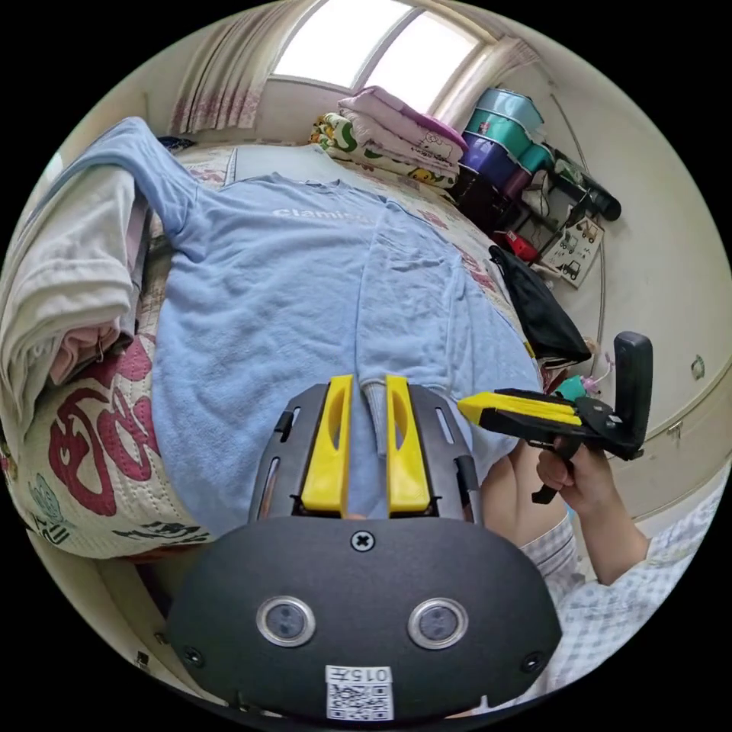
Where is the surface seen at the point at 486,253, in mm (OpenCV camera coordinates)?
(514, -516, 758)

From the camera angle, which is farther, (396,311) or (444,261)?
(444,261)

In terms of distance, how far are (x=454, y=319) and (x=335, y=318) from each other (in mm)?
197

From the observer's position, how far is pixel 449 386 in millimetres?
240

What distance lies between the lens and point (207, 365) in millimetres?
155

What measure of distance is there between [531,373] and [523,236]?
88.69 inches

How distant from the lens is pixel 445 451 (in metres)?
0.076

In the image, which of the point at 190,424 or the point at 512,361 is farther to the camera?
the point at 512,361

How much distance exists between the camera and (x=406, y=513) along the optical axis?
0.198ft

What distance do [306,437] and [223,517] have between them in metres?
0.128

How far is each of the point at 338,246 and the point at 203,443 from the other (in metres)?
0.314

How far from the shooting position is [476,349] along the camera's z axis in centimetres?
31.1

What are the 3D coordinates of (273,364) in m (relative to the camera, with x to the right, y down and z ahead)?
(-0.083, -0.008, 0.178)

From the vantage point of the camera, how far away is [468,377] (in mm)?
269

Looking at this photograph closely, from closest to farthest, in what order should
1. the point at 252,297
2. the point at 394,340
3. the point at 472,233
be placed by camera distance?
the point at 252,297, the point at 394,340, the point at 472,233

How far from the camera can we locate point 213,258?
0.217 meters

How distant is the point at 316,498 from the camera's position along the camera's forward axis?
0.201ft

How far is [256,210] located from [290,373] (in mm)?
333

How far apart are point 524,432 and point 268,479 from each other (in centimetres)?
15.1

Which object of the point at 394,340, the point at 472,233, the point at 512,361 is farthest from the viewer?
the point at 472,233

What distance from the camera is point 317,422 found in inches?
3.51

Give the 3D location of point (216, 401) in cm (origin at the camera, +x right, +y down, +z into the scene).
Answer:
(-12.1, 2.3, 14.6)
